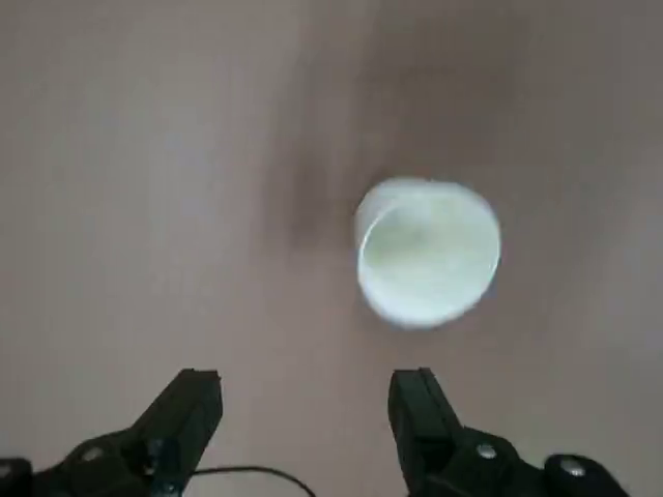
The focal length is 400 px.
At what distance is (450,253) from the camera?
0.254 metres

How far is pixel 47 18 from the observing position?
0.227m

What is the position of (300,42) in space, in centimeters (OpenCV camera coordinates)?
(-2.1, -12.9, 24.4)

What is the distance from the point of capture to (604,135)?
11.10 inches

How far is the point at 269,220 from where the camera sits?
0.914 feet

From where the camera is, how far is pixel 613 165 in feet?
0.952

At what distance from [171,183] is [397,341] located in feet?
0.671

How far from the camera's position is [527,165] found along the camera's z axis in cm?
28.4

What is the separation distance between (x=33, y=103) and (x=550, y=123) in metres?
0.333

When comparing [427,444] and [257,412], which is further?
[257,412]

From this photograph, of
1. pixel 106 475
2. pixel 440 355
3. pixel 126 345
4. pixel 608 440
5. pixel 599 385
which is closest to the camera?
pixel 106 475

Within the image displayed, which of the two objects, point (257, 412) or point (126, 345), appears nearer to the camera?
point (126, 345)

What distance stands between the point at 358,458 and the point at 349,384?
0.267ft

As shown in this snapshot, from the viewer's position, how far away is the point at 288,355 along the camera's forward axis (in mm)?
316

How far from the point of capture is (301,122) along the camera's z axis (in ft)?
0.851

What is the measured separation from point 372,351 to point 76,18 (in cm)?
29.5

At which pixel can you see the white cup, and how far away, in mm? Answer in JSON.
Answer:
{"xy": [429, 251], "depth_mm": 275}

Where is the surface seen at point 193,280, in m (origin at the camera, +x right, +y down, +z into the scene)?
(-0.102, 0.020, 0.287)
